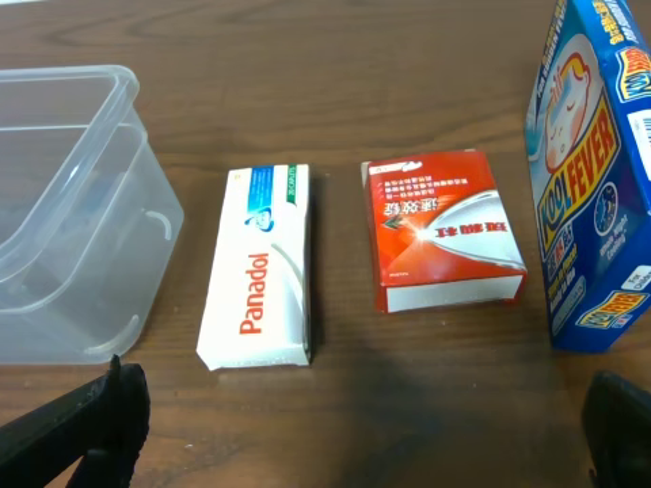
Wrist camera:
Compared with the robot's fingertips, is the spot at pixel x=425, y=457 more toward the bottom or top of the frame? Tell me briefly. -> The spot at pixel x=425, y=457 is closer to the bottom edge than the robot's fingertips.
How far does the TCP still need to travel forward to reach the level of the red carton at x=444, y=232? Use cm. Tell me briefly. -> Still 13.3 centimetres.
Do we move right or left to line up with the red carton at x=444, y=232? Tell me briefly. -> Right!
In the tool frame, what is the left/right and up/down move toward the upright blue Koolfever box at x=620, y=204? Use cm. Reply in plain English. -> 9.0 centimetres to the right and 1.9 centimetres up in the gripper's own frame.
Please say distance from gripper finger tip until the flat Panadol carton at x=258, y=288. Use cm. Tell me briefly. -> 13.5 centimetres, roughly.
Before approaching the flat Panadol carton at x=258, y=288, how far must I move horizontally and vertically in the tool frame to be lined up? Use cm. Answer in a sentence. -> To center the flat Panadol carton at x=258, y=288 on the tool axis, the gripper moves 5.3 centimetres to the left and 4.0 centimetres down.
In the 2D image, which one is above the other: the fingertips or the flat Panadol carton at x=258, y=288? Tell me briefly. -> The flat Panadol carton at x=258, y=288 appears above the fingertips in the 2D image.
